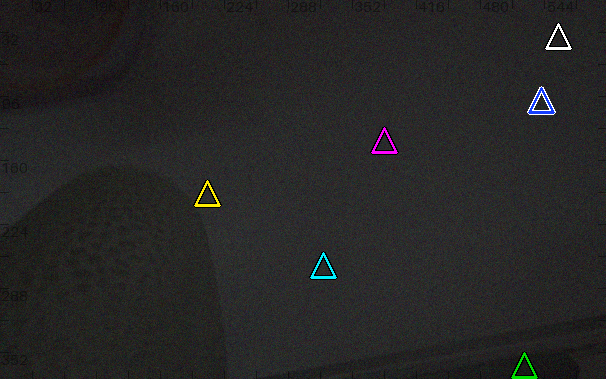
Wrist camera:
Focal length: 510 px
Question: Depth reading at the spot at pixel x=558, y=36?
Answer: approximately 28.1 centimeters

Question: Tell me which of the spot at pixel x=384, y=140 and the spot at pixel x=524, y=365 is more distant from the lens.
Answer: the spot at pixel x=524, y=365

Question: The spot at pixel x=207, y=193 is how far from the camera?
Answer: approximately 26.3 centimeters

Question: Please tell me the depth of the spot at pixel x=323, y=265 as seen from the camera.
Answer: approximately 28.9 centimeters

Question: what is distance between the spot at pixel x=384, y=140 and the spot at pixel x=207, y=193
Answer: approximately 9.5 centimeters

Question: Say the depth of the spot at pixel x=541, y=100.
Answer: approximately 28.8 centimeters

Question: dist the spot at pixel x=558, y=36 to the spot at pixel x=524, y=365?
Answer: approximately 17.6 centimeters

